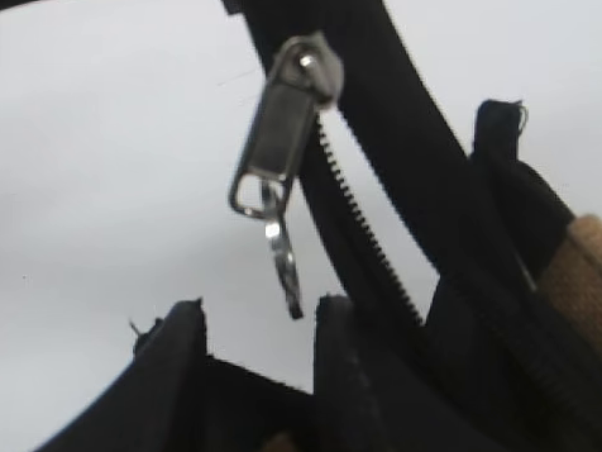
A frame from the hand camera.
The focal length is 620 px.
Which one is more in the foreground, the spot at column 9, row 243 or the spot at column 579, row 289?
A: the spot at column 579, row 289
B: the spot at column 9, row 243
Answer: A
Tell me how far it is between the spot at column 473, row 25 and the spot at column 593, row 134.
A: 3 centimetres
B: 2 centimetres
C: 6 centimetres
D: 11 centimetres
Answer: D
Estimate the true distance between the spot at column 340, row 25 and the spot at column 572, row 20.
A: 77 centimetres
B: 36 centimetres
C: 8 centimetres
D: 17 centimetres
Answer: B
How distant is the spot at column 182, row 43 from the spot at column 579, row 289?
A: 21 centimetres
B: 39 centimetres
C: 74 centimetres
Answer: B
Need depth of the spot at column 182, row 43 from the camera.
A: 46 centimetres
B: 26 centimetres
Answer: A
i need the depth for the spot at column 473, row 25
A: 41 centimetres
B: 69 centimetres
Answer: A
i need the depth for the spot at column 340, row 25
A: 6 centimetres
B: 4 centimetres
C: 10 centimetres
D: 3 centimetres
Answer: C
